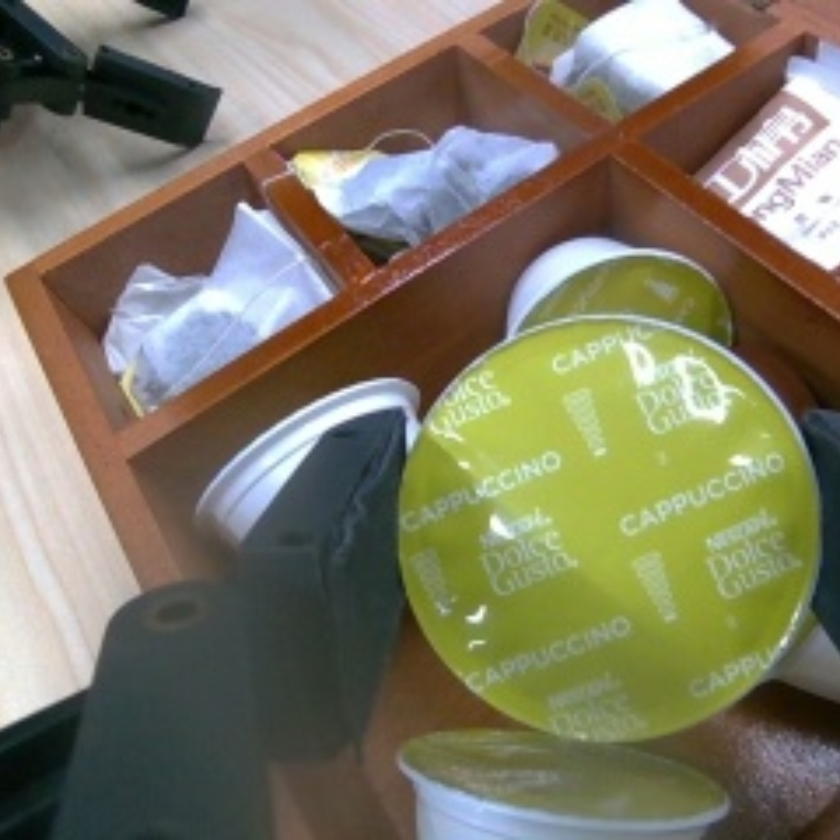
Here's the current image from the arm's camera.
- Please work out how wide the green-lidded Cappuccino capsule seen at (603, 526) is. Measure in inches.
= 1.9
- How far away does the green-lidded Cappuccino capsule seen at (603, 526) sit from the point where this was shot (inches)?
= 3.4
